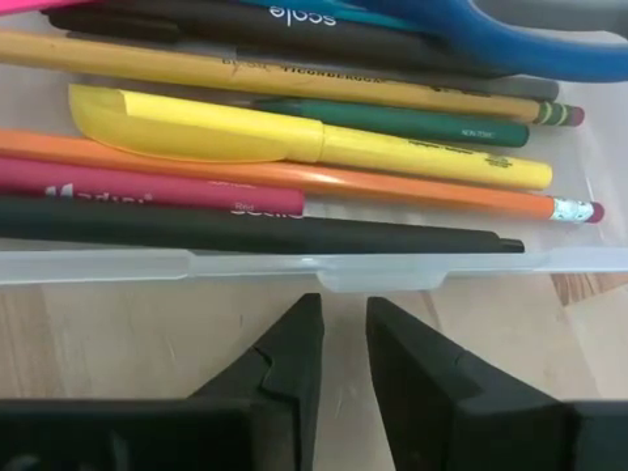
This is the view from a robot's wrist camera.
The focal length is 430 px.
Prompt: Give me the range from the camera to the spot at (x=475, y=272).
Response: Depth: 118 millimetres.

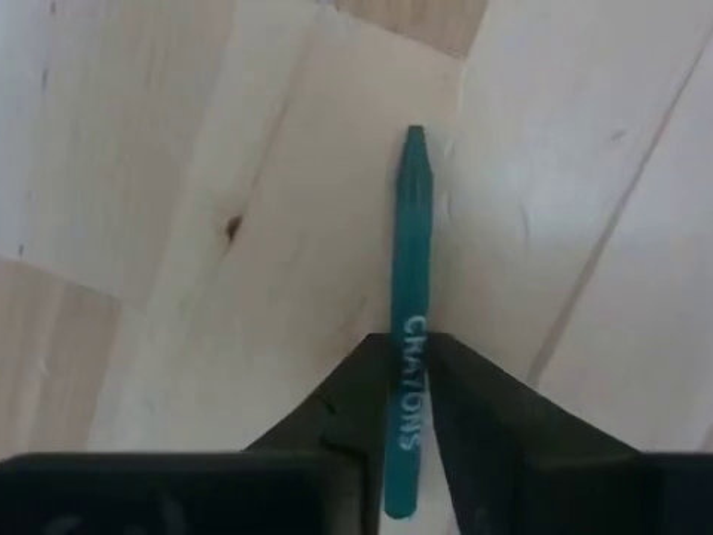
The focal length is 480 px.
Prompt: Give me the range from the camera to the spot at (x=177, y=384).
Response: Depth: 113 millimetres.

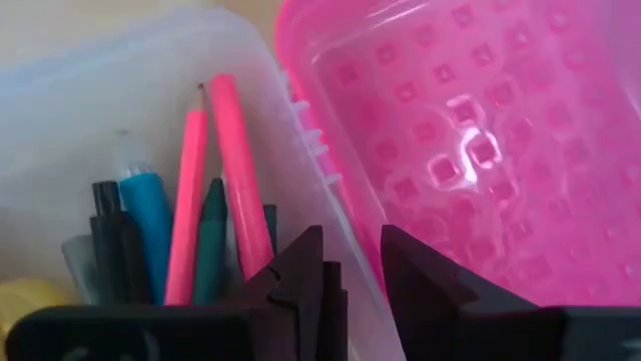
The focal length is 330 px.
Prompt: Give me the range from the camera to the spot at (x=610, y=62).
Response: Depth: 137 millimetres.

